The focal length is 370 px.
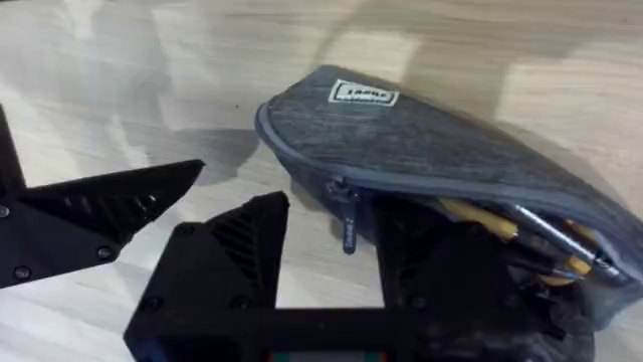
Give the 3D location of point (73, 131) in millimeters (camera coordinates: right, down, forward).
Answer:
(-222, -39, 324)

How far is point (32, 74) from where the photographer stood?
1.048 ft

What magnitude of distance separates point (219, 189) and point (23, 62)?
208mm

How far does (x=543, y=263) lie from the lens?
21.0 cm

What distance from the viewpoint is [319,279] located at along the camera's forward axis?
0.976 ft

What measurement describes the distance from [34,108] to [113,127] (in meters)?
0.085

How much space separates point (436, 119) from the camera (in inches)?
8.13

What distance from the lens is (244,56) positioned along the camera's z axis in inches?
10.32

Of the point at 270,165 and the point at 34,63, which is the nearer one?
the point at 270,165

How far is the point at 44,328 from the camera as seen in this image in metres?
0.416

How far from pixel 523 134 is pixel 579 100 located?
0.034 metres

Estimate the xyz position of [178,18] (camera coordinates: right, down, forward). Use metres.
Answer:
(-0.107, -0.114, 0.268)

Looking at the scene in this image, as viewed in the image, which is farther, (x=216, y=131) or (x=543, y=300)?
(x=216, y=131)

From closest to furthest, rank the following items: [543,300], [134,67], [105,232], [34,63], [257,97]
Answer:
[105,232] < [543,300] < [257,97] < [134,67] < [34,63]

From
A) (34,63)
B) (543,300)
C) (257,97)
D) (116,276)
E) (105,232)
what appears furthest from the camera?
(116,276)

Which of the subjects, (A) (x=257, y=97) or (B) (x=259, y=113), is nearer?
(B) (x=259, y=113)

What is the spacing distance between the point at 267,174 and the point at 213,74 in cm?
8.4

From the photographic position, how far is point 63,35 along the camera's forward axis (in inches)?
11.76

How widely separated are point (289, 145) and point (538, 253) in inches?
6.07

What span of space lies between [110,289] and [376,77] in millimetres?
332

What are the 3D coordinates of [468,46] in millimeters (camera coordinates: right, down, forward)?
(86, -78, 221)

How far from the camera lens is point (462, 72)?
22.7 cm

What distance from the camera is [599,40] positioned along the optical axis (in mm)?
203
